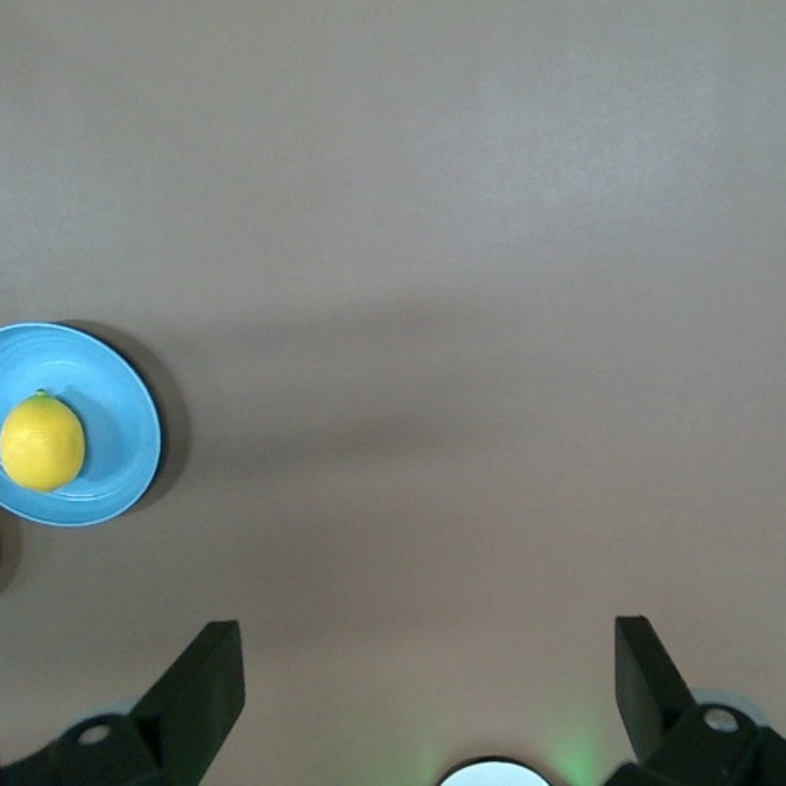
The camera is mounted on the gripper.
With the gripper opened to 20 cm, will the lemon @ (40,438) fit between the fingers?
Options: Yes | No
Yes
